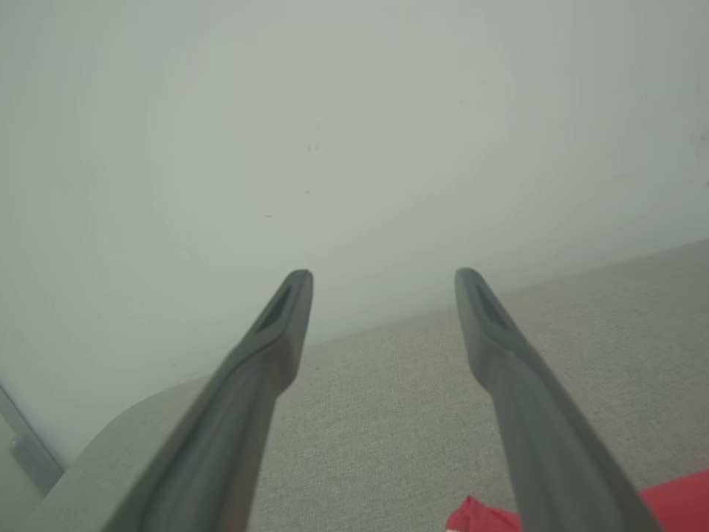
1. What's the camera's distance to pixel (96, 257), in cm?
approx. 66.5 cm
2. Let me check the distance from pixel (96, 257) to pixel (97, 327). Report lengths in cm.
approx. 14.0 cm
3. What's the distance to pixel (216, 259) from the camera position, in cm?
approx. 66.6 cm
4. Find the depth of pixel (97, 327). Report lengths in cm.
approx. 71.3 cm
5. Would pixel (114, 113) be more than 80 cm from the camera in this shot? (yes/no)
no
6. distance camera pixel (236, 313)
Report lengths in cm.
approx. 70.4 cm
